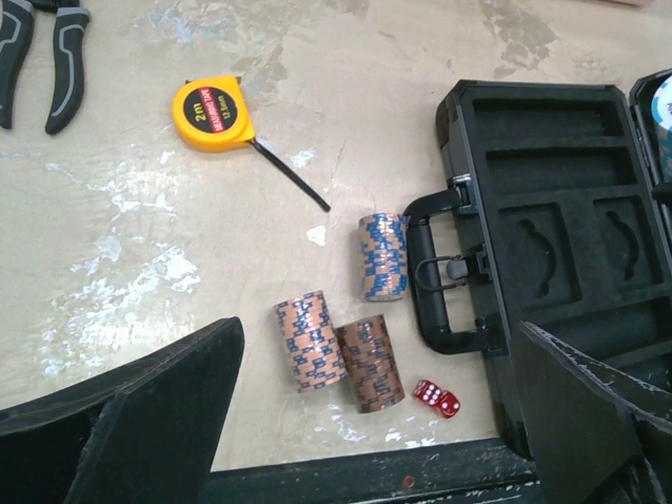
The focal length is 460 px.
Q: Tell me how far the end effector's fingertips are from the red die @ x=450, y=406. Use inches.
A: 10 inches.
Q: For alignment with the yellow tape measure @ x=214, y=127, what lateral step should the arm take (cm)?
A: Left by 14 centimetres.
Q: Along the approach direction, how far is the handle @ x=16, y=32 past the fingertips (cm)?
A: 26 centimetres.
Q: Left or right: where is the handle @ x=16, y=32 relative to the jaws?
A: Left.
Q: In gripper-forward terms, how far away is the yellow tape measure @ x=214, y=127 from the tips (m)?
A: 0.23 metres.
